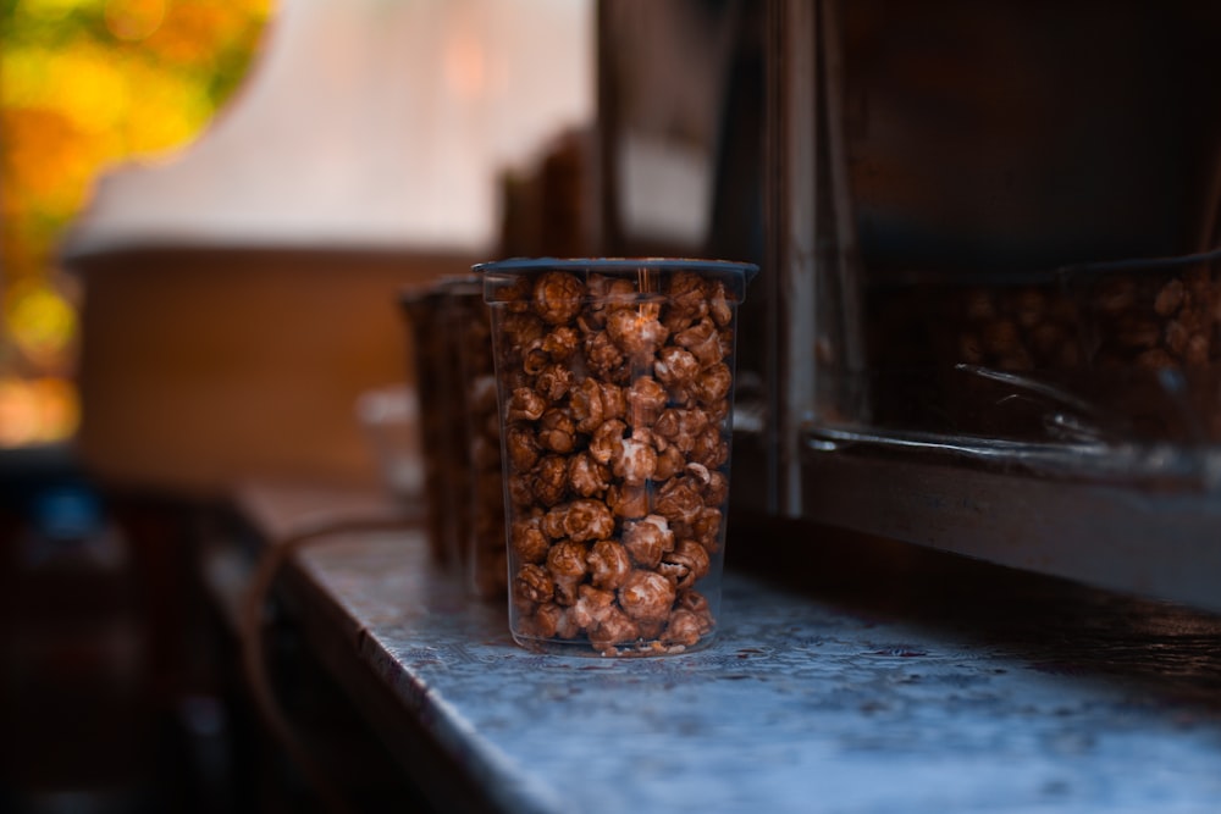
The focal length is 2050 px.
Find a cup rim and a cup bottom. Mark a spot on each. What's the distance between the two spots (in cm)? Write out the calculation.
Cup rim: at (615, 265), depth ≈ 69.1 cm
Cup bottom: at (613, 649), depth ≈ 70.8 cm
Difference across the image ≈ 13.1 cm
Depth difference = 70.8 - 69.1 = 1.7 cm
Total distance = √(difference across the image² + depth difference²) = √(13.1² + 1.7²) = 13.2 cm
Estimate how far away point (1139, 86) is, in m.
0.857
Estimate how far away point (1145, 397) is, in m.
0.633
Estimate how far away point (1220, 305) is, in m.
0.744
